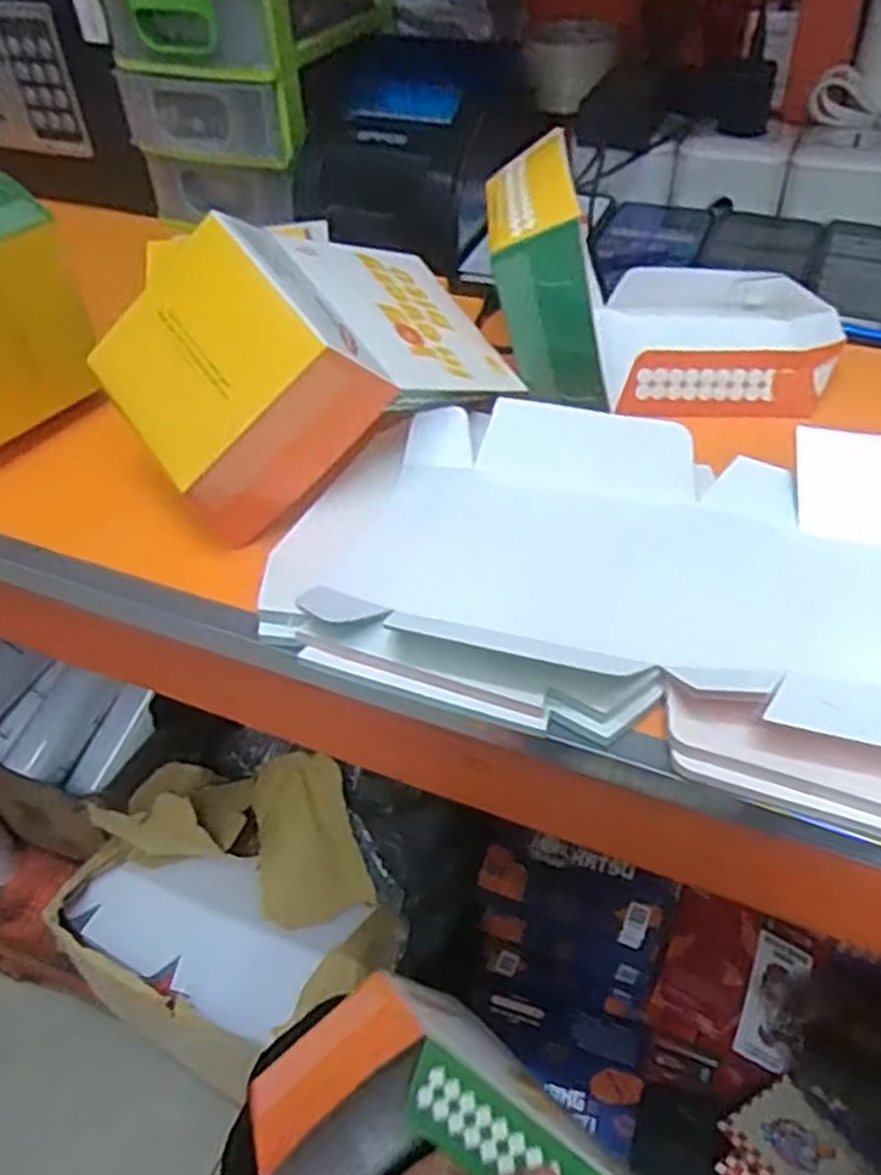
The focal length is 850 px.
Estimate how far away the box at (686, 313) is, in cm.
46.3
